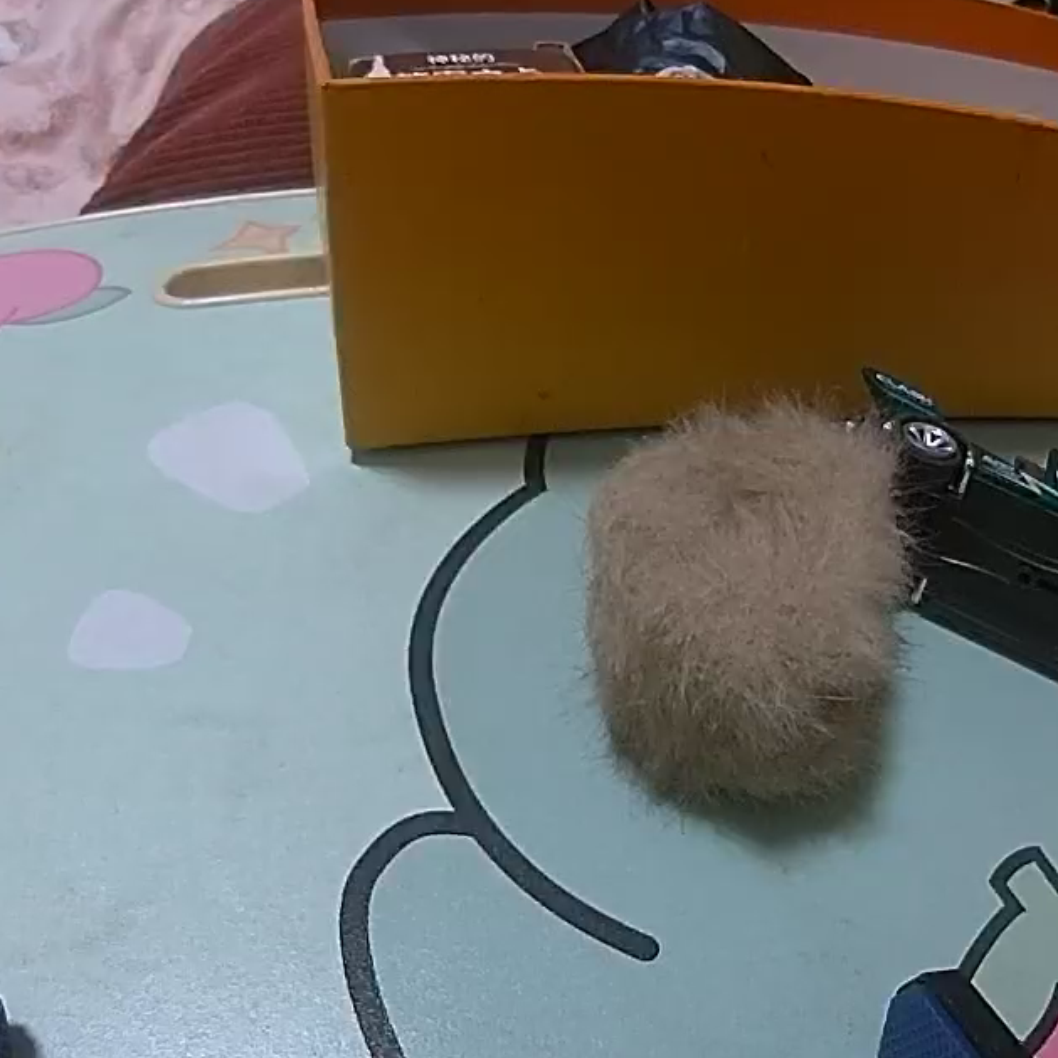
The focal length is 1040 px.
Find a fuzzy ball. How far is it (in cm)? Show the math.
Pixel: (745, 539)
Edges: (587, 603), (900, 603)
Size in pixels = 900 - 587 = 313 px
Physical size ~ 3.9 cm
Depth = focal length * physical size / size in pixels = 1040 * 3.9 / 313 = 13.0 cm
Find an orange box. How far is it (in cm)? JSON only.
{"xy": [1006, 212], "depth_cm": 14.2}
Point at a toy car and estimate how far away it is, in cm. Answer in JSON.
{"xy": [1035, 562], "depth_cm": 13.5}
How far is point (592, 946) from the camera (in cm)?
11.8
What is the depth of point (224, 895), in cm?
12.2
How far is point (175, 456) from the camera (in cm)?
17.7
